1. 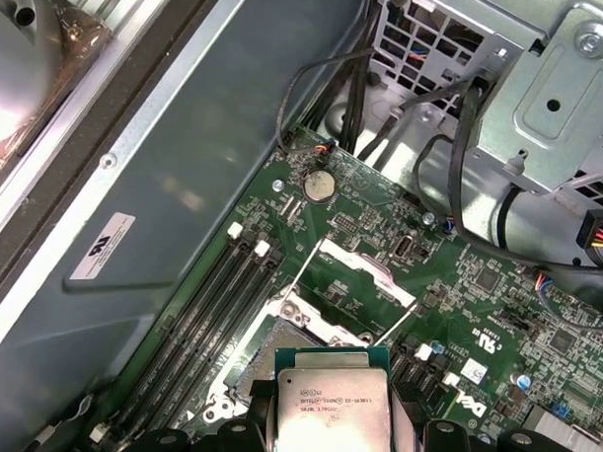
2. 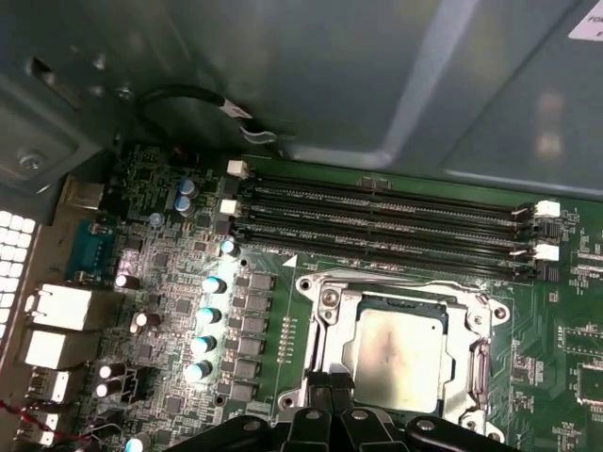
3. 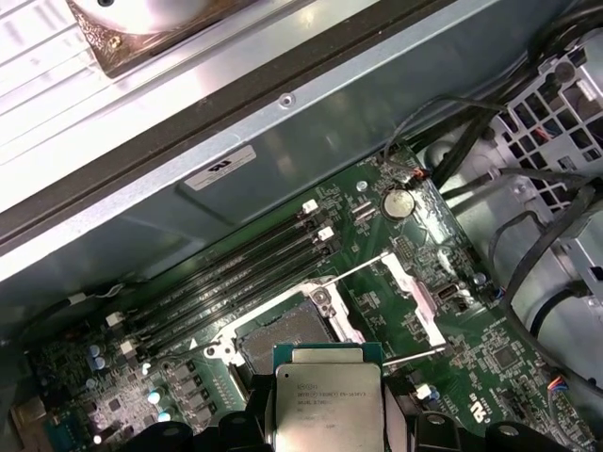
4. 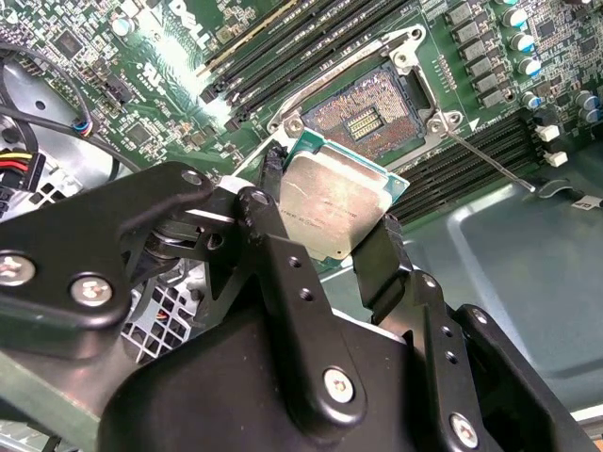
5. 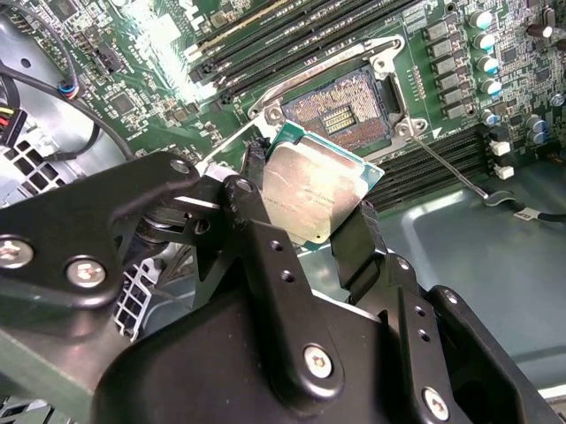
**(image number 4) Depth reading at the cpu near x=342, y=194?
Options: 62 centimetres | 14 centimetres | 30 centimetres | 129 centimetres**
14 centimetres

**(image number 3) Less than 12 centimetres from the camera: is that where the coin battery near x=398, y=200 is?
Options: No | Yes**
No

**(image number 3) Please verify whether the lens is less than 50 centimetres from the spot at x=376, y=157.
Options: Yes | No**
Yes

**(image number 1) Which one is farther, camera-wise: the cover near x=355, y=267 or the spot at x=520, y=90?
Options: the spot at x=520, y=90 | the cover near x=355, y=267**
the cover near x=355, y=267

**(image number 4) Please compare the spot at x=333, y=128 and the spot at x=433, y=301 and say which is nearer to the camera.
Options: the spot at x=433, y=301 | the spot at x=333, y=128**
the spot at x=433, y=301

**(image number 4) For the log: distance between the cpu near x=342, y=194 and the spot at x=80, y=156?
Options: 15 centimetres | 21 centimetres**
21 centimetres

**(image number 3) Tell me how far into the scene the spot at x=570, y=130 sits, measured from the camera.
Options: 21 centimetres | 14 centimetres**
21 centimetres

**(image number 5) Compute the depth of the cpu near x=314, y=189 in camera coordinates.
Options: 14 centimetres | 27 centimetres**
14 centimetres

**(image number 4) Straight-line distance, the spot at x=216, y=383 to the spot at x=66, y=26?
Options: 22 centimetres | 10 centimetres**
22 centimetres

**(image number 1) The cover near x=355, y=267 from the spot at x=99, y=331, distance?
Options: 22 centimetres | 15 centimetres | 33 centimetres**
15 centimetres

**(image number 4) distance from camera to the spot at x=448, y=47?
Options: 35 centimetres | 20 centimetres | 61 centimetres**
20 centimetres

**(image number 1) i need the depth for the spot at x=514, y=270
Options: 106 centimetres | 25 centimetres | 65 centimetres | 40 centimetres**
25 centimetres

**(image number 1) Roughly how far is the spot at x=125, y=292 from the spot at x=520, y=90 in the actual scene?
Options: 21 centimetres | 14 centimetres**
21 centimetres

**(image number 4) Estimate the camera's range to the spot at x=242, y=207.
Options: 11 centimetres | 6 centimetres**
11 centimetres

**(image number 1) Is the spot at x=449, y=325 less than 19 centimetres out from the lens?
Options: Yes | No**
No

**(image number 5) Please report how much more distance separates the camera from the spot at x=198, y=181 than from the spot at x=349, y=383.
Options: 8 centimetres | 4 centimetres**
4 centimetres

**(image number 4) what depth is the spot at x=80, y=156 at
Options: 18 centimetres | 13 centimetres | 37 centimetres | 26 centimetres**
26 centimetres

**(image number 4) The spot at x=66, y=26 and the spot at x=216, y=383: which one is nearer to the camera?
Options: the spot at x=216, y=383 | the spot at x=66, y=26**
the spot at x=216, y=383

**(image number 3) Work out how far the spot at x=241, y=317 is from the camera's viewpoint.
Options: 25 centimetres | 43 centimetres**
25 centimetres

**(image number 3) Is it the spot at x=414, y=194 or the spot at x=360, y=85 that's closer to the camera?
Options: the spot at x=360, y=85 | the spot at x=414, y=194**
the spot at x=360, y=85

